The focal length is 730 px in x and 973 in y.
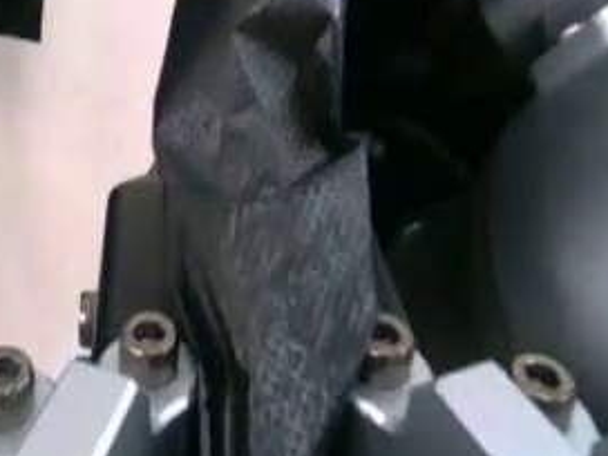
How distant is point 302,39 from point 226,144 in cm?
1.6

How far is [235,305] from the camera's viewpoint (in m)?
0.10

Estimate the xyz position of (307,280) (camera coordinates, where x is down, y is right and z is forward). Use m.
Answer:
(0.005, 0.000, 0.097)

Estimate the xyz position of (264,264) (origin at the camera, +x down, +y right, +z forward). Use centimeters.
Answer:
(0.4, -0.5, 9.7)

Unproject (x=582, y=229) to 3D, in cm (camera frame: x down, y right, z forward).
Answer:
(0.0, 5.2, 15.1)

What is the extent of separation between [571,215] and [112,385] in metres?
0.10

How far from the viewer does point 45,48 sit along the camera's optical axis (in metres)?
0.44

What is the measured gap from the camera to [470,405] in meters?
0.08

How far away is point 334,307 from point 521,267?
76mm

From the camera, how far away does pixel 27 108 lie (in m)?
0.44

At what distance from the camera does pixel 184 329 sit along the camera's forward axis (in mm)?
102

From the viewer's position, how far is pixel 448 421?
0.08 metres

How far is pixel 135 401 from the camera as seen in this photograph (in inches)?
3.15

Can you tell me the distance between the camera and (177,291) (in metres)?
0.10

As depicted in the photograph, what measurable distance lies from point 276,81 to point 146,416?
4.2cm

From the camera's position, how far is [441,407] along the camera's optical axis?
3.19 inches
